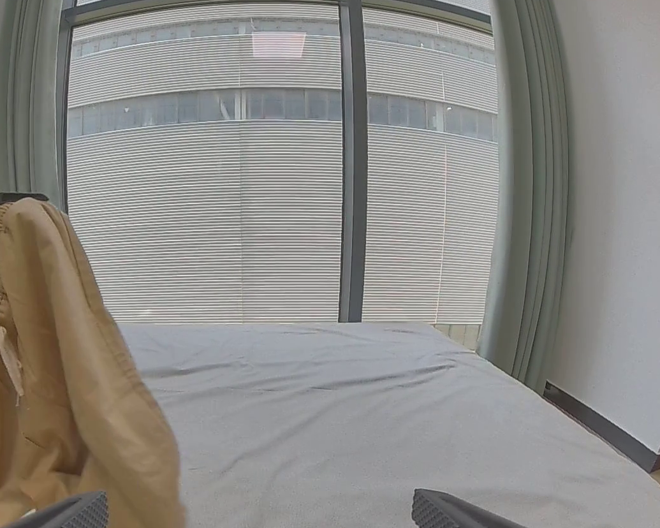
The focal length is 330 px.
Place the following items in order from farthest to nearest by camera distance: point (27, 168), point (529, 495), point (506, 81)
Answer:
1. point (506, 81)
2. point (27, 168)
3. point (529, 495)

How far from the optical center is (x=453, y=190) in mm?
1631

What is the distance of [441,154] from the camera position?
1.61 meters

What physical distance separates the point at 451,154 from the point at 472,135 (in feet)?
0.55

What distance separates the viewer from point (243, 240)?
154.6 cm

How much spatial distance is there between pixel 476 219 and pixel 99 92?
198.7cm

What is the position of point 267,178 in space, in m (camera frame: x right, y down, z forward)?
(-0.285, -0.412, 1.554)

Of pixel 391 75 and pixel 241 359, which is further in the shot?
pixel 391 75

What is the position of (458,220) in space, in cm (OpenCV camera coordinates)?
(63.7, -22.1, 164.3)

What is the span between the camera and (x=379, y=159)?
5.087ft

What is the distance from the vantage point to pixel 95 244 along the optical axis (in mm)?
1377

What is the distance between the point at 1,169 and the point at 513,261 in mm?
2500

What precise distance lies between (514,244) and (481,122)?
63.4cm

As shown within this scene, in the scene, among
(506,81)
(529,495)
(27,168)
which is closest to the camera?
(529,495)

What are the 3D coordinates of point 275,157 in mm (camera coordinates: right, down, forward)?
(-243, -509, 1556)

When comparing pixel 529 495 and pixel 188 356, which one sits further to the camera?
pixel 188 356

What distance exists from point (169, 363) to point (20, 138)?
1318 millimetres

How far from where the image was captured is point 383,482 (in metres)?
0.47

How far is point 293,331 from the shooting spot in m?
1.30

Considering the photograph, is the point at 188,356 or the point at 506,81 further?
the point at 506,81

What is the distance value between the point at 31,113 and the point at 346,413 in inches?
70.22

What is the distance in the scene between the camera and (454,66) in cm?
163.0

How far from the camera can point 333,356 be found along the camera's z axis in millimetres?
1048
